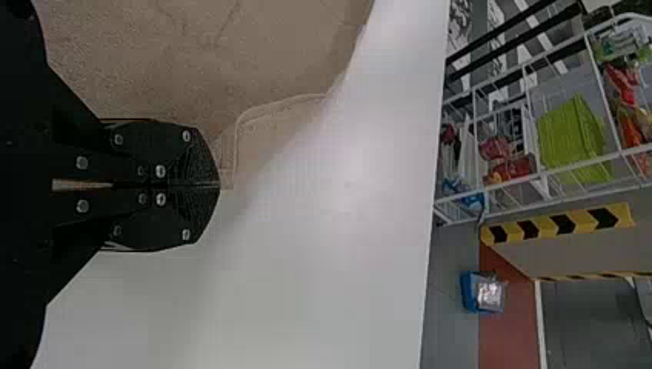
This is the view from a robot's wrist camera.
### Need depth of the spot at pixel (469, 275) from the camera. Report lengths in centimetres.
The camera is 190.4 centimetres from the spot at pixel (469, 275).

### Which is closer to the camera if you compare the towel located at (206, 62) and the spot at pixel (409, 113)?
The towel located at (206, 62), I think.

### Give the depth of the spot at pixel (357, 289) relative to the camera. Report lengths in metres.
Around 0.375 metres.

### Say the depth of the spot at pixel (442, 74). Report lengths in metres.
I'd estimate 0.667 metres.

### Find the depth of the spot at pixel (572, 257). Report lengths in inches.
Around 84.8 inches.

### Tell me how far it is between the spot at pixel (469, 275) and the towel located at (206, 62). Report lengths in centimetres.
That's roughly 193.9 centimetres.

